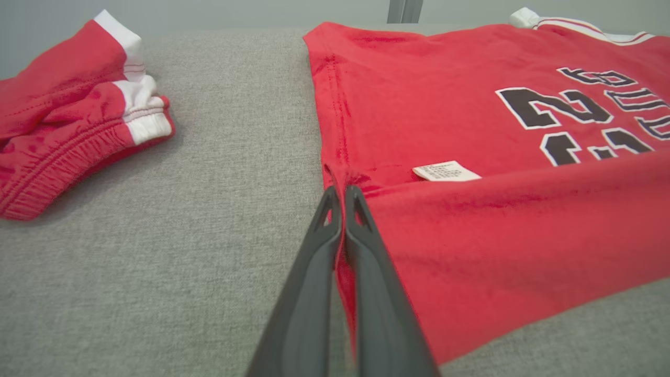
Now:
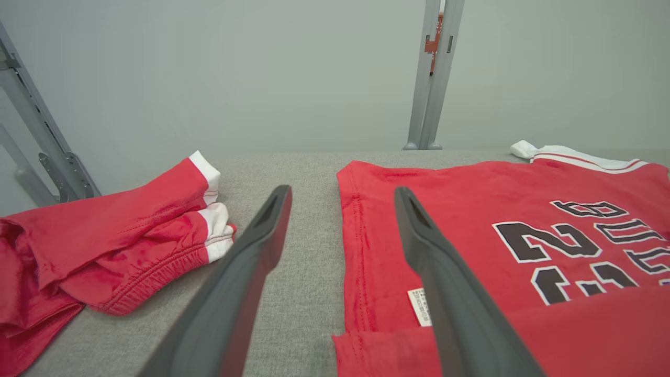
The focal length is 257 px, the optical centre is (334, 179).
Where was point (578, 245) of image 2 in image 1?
[589, 111]
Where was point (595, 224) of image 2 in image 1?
[606, 91]
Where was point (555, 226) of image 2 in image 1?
[563, 93]
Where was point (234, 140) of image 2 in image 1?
[174, 29]
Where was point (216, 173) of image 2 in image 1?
[136, 38]
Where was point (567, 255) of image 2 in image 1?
[578, 121]
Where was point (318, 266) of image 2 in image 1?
[287, 145]
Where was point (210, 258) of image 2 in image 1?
[136, 139]
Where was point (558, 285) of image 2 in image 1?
[569, 150]
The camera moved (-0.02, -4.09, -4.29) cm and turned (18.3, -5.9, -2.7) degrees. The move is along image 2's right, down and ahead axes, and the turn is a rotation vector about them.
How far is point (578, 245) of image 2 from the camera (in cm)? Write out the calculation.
Match in image 1: (589, 111)
Lens distortion: too large to triangulate
Depth: about 21.2 cm
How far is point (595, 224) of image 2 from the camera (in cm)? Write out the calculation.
Match in image 1: (606, 91)
Lens distortion: too large to triangulate
Depth: about 22.9 cm
